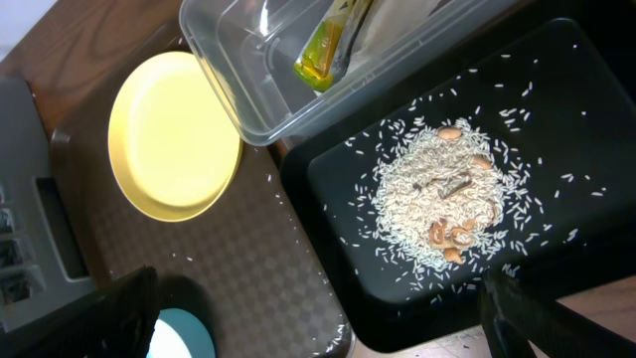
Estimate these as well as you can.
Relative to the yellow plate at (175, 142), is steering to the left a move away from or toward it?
toward
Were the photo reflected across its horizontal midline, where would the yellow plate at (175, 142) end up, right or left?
left
